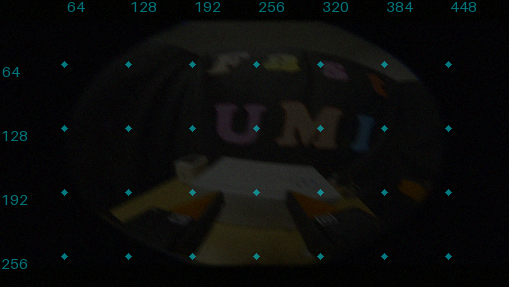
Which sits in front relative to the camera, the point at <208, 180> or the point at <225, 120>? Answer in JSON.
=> {"answer": "point at <208, 180>"}
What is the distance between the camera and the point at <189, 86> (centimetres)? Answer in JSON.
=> {"answer_cm": 75.8}
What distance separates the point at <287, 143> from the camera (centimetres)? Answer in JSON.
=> {"answer_cm": 66.4}
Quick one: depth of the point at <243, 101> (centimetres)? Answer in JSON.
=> {"answer_cm": 68.3}
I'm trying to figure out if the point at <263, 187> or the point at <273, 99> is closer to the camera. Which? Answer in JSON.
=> {"answer": "point at <263, 187>"}
